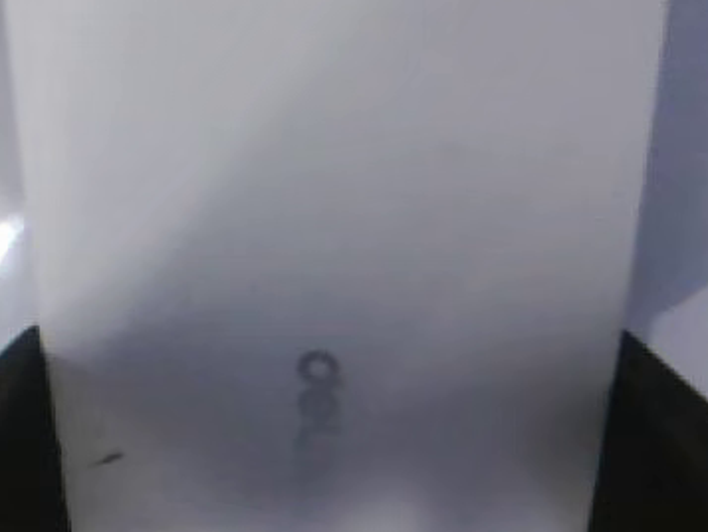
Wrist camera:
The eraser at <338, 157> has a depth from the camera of 0.093 metres.
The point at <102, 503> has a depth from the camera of 0.113 metres.
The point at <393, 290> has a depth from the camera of 0.099 metres.
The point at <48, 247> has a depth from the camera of 0.098 metres.
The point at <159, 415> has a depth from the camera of 0.107 metres.
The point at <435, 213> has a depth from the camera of 0.095 metres.
